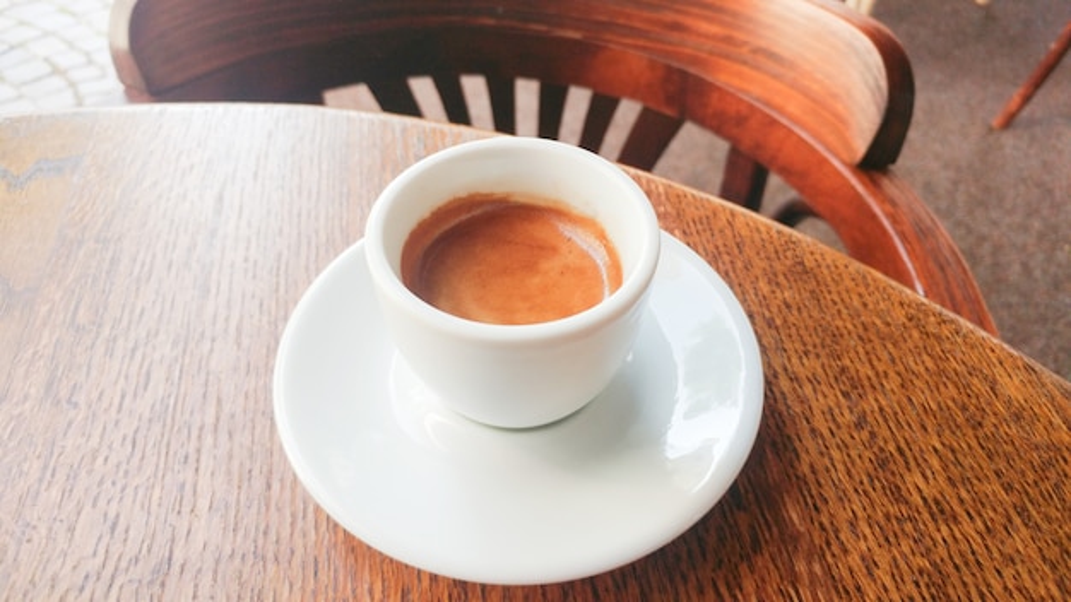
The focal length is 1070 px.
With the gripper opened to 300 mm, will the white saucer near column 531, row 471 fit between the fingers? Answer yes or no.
yes
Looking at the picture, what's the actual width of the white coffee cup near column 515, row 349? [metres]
0.067 m
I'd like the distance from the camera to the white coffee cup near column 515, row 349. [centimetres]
24.3 cm
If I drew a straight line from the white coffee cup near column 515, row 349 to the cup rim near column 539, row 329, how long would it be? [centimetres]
0.7 cm
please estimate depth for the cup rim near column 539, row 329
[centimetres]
24.2 cm
